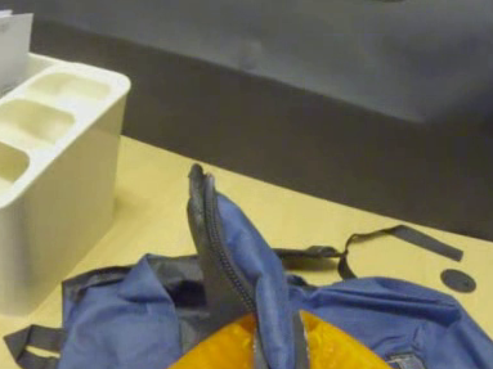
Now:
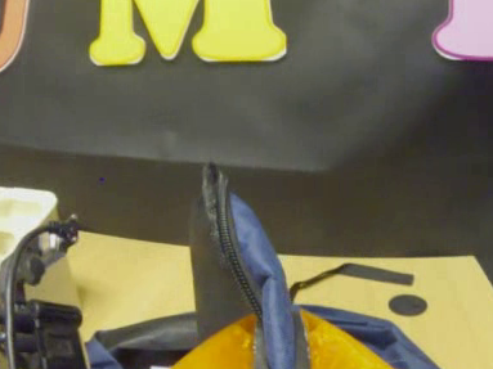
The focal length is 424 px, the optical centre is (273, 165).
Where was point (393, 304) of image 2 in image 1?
[444, 276]
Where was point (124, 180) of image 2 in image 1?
[185, 88]
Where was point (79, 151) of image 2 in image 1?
[144, 42]
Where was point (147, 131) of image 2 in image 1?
[229, 40]
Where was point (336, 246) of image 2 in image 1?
[395, 205]
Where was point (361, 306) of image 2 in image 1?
[412, 274]
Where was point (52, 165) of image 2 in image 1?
[109, 52]
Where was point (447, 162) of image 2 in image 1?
out of view
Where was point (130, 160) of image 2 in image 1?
[200, 67]
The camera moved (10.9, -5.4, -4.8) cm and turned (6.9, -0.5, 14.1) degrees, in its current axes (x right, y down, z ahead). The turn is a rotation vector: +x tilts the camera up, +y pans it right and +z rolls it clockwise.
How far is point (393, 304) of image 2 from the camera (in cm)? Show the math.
In image 1: (444, 276)
Lens distortion: too large to triangulate
Estimated depth: about 56.3 cm
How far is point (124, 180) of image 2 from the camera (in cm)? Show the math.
In image 1: (185, 88)
Lens distortion: too large to triangulate
Estimated depth: about 72.1 cm
